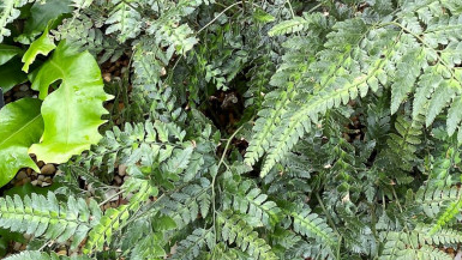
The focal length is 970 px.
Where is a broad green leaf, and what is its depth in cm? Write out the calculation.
Pixel: (69, 104)
Opposite edges: (64, 162), (75, 48)
Apparent size = √((75 − 64)² + (162 − 48)²) = 115 px
Real size ≈ 11.9 cm
Distance from the camera = focal length × real size / apparent size = 970 × 11.9 / 115 = 100.4 cm
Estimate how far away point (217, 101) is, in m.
1.146
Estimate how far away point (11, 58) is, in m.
1.137
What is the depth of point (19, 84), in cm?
118.3
